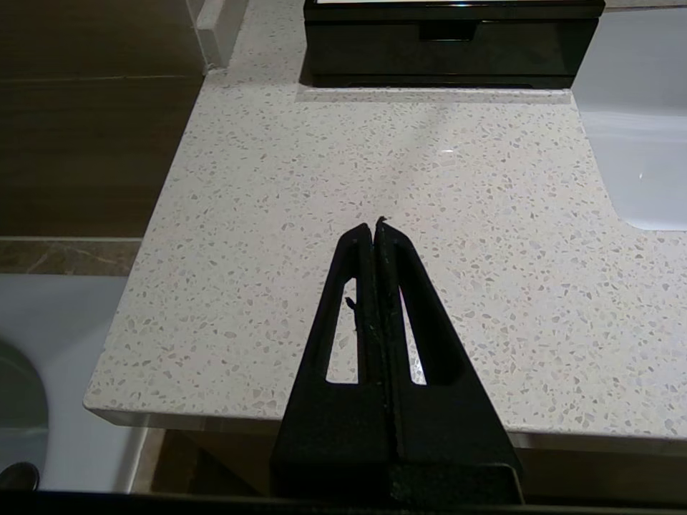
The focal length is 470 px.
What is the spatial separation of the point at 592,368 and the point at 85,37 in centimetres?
46.8

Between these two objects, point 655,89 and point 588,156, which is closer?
point 588,156

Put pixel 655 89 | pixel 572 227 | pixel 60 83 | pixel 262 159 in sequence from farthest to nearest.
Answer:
pixel 655 89
pixel 60 83
pixel 262 159
pixel 572 227

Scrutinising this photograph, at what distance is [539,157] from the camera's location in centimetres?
34.2

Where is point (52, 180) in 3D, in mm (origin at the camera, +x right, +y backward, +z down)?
(-355, -557, -94)

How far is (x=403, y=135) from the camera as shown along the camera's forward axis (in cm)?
36.2

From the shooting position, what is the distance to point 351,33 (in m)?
0.357

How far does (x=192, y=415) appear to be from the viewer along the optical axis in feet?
0.826

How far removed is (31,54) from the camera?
1.372 feet

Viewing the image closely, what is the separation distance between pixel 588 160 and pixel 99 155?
49.1 centimetres

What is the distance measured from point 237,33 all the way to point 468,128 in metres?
0.249

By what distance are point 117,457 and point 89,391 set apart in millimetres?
231

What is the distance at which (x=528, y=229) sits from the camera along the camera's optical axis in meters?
0.305

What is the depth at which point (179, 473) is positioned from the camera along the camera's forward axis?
1.511 feet

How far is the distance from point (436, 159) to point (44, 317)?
1.627 feet

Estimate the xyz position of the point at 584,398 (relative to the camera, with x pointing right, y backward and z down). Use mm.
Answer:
(126, -243, 74)

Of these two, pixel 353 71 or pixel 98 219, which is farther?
pixel 98 219

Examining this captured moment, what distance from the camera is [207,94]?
407 millimetres

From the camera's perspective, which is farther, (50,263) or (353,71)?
(50,263)

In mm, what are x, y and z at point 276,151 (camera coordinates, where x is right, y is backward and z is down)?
(-52, -360, -82)

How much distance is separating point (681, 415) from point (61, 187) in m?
0.639

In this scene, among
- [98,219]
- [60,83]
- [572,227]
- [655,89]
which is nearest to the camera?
[572,227]

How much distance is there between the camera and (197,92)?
1.456ft
